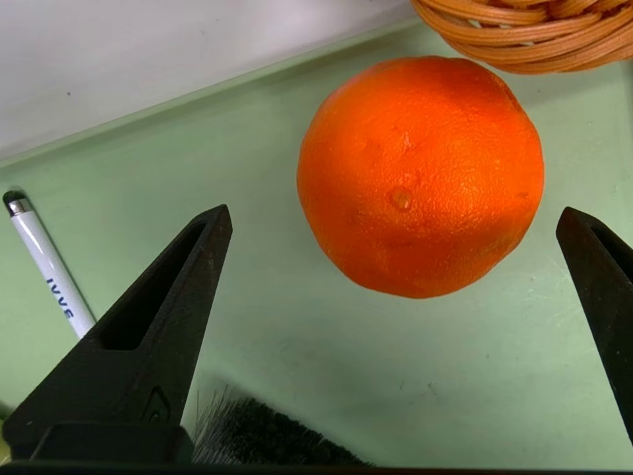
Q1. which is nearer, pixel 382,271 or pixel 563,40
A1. pixel 563,40

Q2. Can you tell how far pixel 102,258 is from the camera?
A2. 0.211 metres

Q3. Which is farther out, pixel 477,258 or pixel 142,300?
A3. pixel 477,258

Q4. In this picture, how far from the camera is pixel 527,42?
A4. 0.082 metres

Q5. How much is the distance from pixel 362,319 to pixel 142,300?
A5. 0.124 metres

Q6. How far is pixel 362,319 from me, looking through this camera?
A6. 0.194 metres

